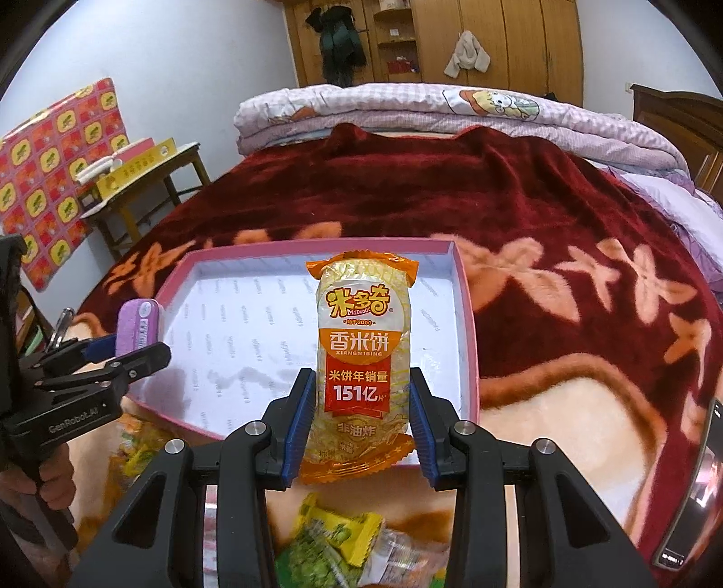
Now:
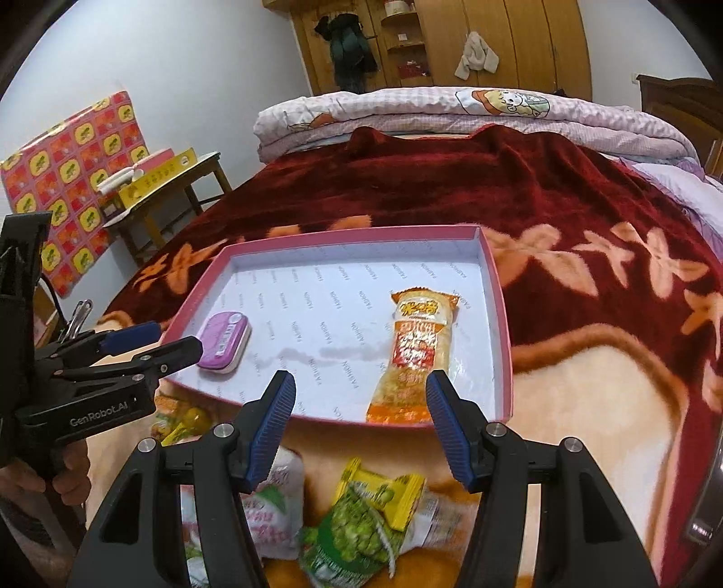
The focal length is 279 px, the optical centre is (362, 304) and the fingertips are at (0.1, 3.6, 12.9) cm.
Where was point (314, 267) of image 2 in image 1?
[278, 278]
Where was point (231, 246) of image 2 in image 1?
[195, 252]
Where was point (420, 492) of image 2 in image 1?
[378, 530]
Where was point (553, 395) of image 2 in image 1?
[523, 430]
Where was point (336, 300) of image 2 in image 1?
[298, 317]
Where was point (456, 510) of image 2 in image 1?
[413, 551]
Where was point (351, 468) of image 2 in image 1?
[309, 503]
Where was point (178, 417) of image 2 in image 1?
[142, 437]
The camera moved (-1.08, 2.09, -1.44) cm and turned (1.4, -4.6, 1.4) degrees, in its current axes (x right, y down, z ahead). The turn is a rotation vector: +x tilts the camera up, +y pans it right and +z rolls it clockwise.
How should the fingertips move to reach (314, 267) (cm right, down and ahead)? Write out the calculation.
In image 1: (278, 278)
Lens distortion: small
Corrected for the turn = (278, 278) rotated by (-1.4, 4.6, -1.4) degrees = (302, 287)
Parallax in y = 287 - 267 = 20 px
Pixels from centre = 287 - 304 = -17 px
Depth = (focal length · move down - pixels from centre · move ahead) / parallax = (279 · 2.09 - (-17) · (-1.44)) / 20 = (583.11 - 24.48) / 20 = 558.63 / 20 = 27.9 cm
Right of the camera = (x - centre x) · depth / focal length = (314 - 362) · 27.9 / 279 = -4.8 cm
Down from the camera = (y - centre y) · depth / focal length = (267 - 304) · 27.9 / 279 = -3.7 cm
From the fingertips = (right, down, depth) - fingertips = (-4.8, -3.7, 27.9) - (0.1, 3.6, 12.9) = (-4.9, -7.3, 15.0) cm
Is that point where the fingertips would close? no
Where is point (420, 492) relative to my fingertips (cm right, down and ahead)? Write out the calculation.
In image 1: (378, 530)
Lens distortion: too large to triangulate
Depth by eye ≈ 11.9 cm
Right of the camera ≈ 3.0 cm
Down from the camera ≈ 9.8 cm
From the fingertips = (right, down, depth) - fingertips = (3.0, 9.8, 11.9) - (0.1, 3.6, 12.9) = (2.9, 6.2, -1.0) cm
Is that point where the fingertips would close? no
